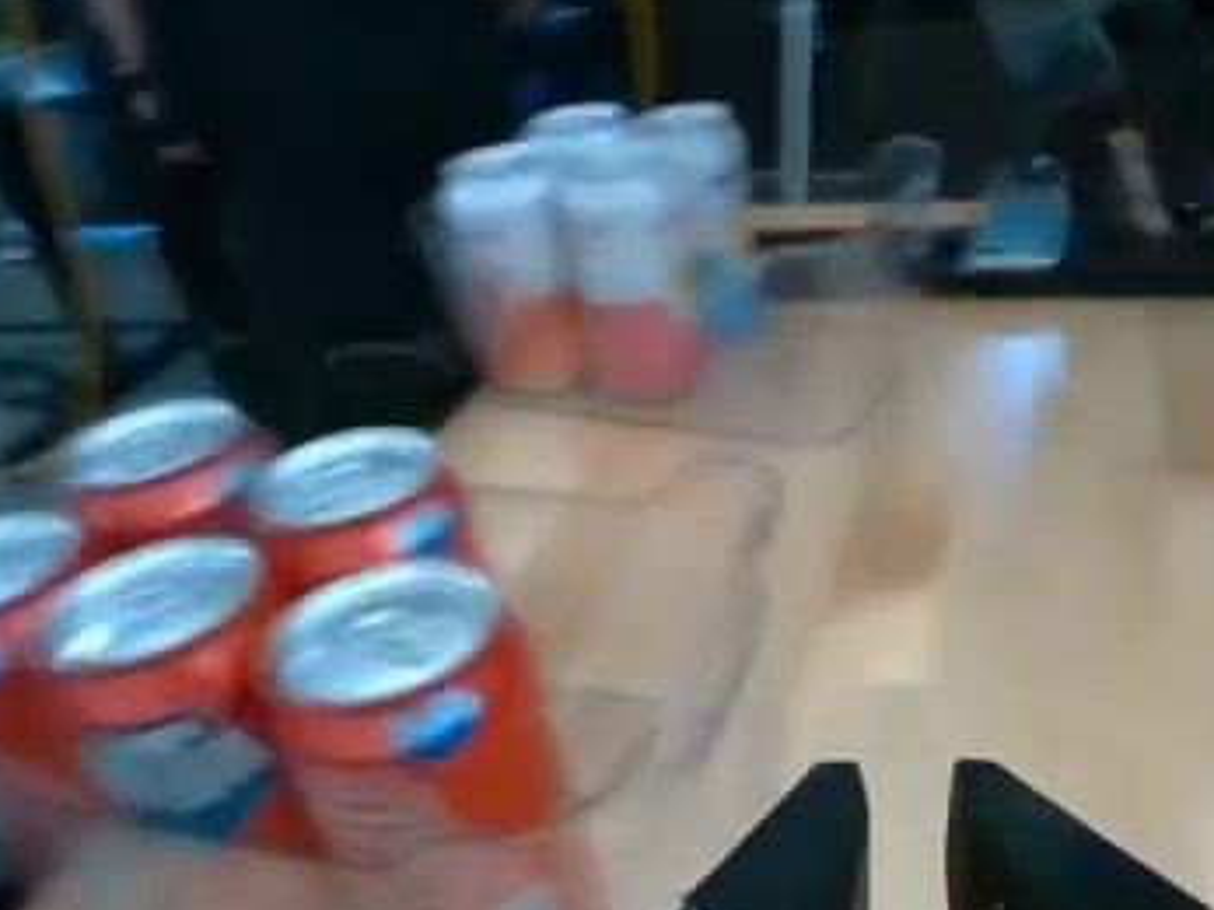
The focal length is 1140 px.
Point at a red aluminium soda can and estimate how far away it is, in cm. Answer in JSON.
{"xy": [407, 694], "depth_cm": 25.6}
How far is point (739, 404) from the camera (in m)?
0.61
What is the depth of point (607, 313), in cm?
59.9
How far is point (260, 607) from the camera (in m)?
0.30
